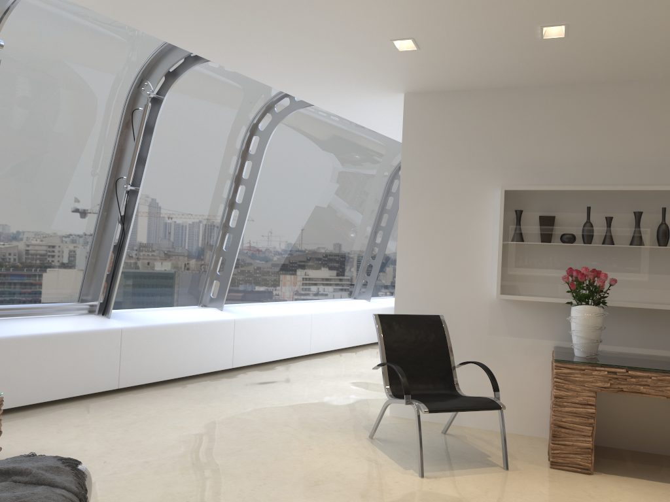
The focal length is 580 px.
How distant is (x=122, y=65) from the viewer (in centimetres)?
512

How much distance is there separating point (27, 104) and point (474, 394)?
14.4 feet

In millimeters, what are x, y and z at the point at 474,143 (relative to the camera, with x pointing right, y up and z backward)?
(1204, 928, -5001)

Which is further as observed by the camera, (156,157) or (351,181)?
(351,181)

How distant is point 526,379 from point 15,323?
14.1 feet

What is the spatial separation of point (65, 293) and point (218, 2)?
10.9ft

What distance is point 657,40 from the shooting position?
12.5ft

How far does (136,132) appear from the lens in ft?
17.6

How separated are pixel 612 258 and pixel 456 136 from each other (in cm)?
162

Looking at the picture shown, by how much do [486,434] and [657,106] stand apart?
293cm

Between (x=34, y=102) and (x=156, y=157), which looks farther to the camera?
(x=156, y=157)

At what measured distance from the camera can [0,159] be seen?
4.67 meters

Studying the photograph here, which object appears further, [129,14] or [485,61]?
[485,61]

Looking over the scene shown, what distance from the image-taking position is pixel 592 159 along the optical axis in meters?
4.67

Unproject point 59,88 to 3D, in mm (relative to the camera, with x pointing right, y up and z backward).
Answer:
(-2310, 1362, -4860)

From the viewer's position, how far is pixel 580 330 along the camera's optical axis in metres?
4.12

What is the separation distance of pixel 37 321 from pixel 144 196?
158cm

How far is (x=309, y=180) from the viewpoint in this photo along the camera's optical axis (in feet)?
26.1

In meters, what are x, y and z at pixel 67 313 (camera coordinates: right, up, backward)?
(-2.49, -0.58, -5.39)

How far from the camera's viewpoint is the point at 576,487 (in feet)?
12.0

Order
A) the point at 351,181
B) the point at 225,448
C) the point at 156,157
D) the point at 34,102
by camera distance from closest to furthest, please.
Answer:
1. the point at 225,448
2. the point at 34,102
3. the point at 156,157
4. the point at 351,181

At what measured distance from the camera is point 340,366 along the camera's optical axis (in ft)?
24.7

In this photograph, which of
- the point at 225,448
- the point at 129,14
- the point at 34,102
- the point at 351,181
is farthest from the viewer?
the point at 351,181
